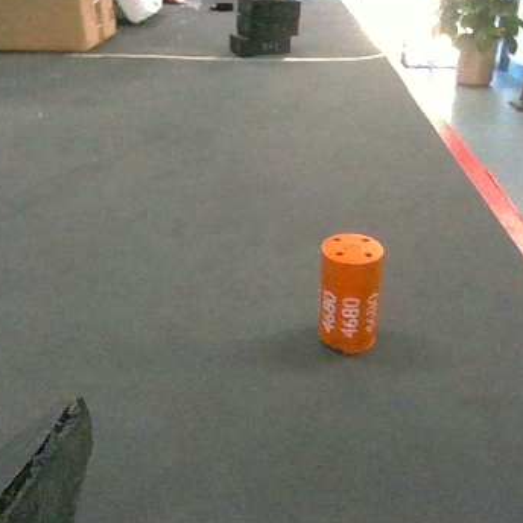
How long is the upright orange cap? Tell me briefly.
The longest measurement of the upright orange cap is around 9.2 cm.

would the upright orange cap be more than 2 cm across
yep

